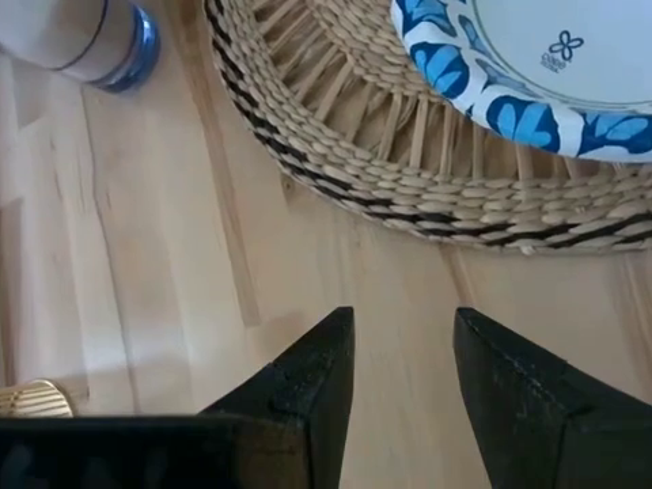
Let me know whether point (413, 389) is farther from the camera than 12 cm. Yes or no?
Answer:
yes
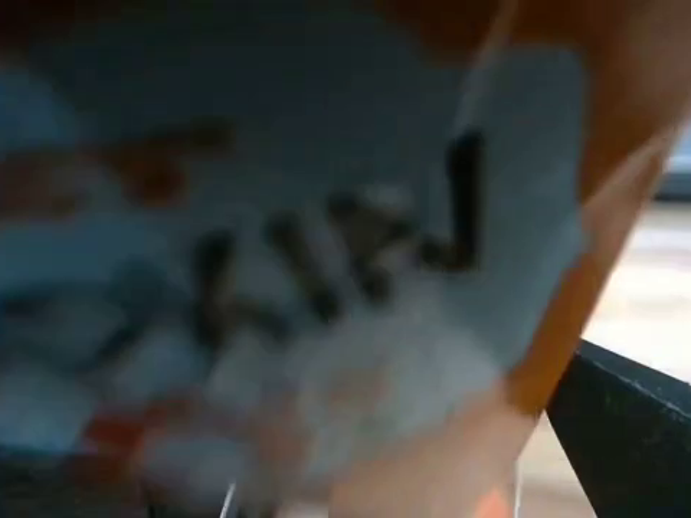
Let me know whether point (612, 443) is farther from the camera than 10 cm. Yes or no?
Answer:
no
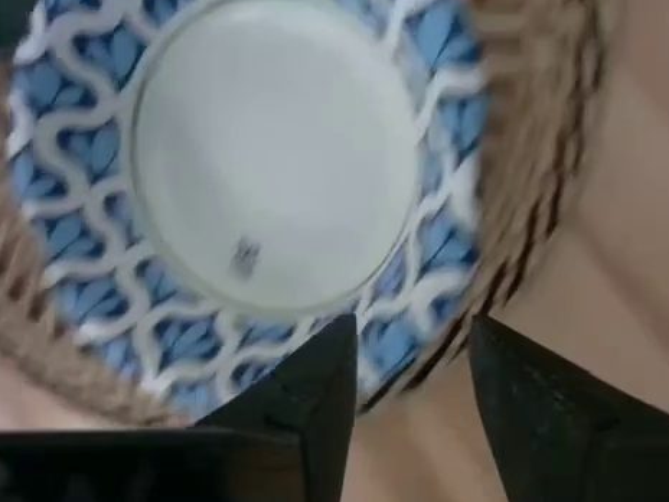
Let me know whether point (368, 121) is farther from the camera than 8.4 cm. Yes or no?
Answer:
yes
